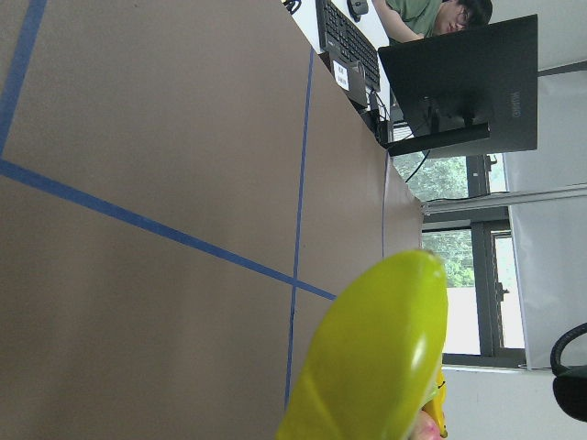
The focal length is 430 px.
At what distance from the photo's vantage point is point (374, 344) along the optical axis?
0.122 meters

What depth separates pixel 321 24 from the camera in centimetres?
101.0

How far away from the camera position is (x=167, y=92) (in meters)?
0.397

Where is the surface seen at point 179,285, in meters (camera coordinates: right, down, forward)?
(-0.105, 0.058, 0.390)

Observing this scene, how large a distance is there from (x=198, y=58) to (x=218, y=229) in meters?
0.179

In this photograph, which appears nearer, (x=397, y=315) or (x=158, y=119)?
(x=397, y=315)

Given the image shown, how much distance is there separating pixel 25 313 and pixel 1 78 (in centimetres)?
15.0

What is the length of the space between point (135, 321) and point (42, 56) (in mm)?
207

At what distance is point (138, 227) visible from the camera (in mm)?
354

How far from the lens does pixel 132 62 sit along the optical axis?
36.4cm

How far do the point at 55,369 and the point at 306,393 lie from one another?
9.05 inches

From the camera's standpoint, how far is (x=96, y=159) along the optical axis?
1.065 feet

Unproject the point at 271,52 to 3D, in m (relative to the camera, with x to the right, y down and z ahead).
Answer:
(-0.029, -0.231, 0.581)

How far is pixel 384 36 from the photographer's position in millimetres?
1575

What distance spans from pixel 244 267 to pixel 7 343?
255 millimetres

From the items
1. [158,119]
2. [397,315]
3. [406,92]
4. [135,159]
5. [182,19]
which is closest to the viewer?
[397,315]

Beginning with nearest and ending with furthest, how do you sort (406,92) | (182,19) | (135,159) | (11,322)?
(11,322), (135,159), (182,19), (406,92)

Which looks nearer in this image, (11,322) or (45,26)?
(11,322)

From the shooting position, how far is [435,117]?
1129mm

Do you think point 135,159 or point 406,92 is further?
point 406,92

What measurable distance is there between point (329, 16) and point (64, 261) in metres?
0.962

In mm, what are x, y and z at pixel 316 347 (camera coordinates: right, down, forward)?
(7, 39, 131)

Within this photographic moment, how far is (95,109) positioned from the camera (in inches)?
12.90
